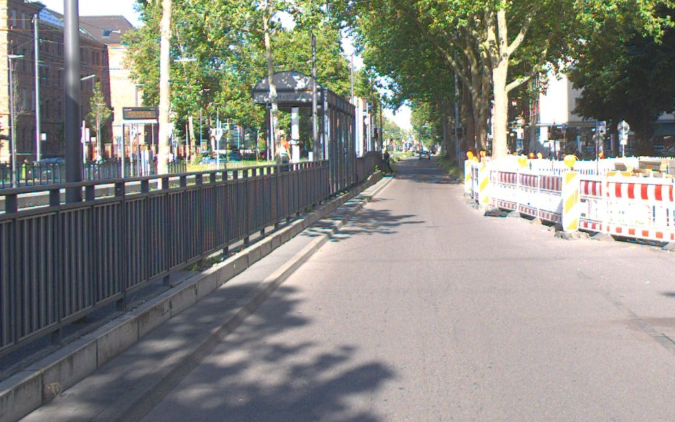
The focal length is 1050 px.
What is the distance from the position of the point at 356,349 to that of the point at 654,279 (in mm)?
5480

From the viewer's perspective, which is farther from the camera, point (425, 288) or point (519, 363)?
point (425, 288)

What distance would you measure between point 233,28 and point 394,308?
14137 mm

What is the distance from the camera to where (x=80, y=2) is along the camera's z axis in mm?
7481

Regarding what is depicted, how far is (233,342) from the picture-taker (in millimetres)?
8486

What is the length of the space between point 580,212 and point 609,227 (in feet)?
2.66

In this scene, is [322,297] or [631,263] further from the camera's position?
[631,263]

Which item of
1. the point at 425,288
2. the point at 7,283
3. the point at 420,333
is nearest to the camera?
the point at 7,283

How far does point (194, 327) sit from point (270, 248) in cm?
597

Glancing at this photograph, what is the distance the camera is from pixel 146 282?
343 inches

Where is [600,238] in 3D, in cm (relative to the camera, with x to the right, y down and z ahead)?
(463, 48, 1818)

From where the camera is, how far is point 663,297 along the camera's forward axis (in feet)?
35.7

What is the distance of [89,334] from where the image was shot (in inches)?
283

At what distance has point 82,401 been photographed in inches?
243

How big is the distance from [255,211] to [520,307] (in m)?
4.99

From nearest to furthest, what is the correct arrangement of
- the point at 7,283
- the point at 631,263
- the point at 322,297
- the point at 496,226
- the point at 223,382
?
the point at 7,283 → the point at 223,382 → the point at 322,297 → the point at 631,263 → the point at 496,226

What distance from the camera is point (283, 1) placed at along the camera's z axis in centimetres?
2132

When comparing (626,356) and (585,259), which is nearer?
(626,356)

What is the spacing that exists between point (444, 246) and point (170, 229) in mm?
7779

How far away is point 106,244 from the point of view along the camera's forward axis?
25.2 ft

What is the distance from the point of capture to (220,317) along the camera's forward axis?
908cm

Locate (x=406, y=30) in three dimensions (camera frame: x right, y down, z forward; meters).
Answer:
(3.92, -9.84, 59.57)

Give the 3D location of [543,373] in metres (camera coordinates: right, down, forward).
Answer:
(1.43, 1.08, 7.28)
